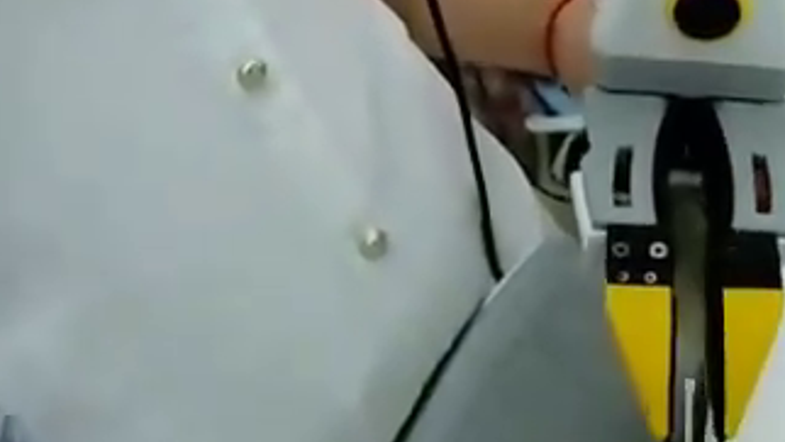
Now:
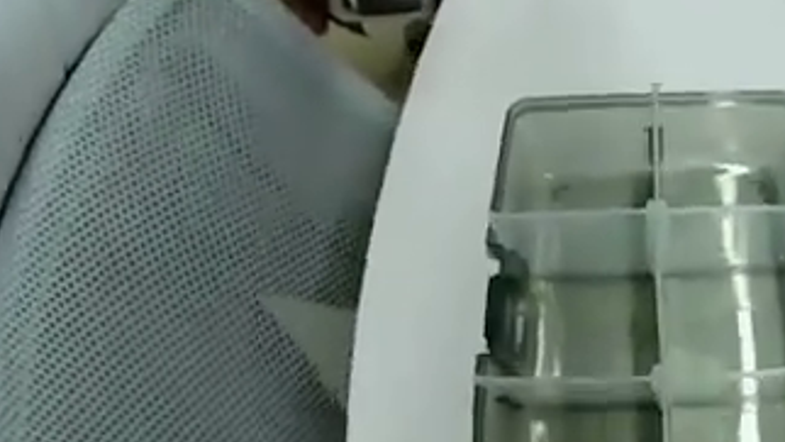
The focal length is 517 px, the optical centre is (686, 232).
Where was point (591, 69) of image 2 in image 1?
out of view
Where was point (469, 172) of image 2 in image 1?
[773, 425]
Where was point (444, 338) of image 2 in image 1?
out of view
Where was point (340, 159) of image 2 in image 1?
hidden
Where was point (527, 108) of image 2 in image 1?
out of view
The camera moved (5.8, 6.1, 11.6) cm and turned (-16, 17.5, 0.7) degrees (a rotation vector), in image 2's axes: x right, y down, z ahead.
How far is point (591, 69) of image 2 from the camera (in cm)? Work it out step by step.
Match in image 1: out of view, so can't triangulate
Depth ≈ 26.0 cm
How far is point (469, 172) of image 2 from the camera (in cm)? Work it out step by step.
Match in image 1: (773, 425)
Lens distortion: too large to triangulate
Depth ≈ 22.9 cm
